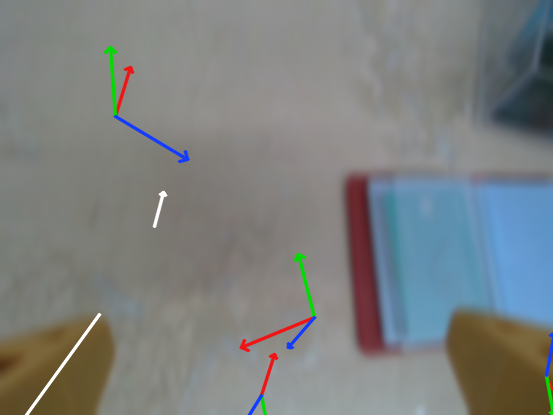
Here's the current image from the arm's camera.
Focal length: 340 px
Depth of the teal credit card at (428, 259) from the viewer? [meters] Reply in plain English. Looking through the camera, the teal credit card at (428, 259) is about 0.200 metres away.
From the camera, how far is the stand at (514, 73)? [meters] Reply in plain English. From where the picture was taken, the stand at (514, 73) is about 0.216 metres away.
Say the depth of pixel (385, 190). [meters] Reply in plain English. The estimated depth of pixel (385, 190) from the camera is 0.206 metres.
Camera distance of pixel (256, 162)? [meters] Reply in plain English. Judging by eye, pixel (256, 162) is 0.208 metres from the camera.
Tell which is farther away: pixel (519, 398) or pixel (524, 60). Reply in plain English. Depth comparison of pixel (519, 398) and pixel (524, 60): the farther is pixel (524, 60).
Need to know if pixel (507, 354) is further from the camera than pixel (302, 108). No.
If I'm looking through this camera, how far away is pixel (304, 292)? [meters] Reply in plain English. From the viewpoint of this photo, pixel (304, 292) is 0.195 metres away.
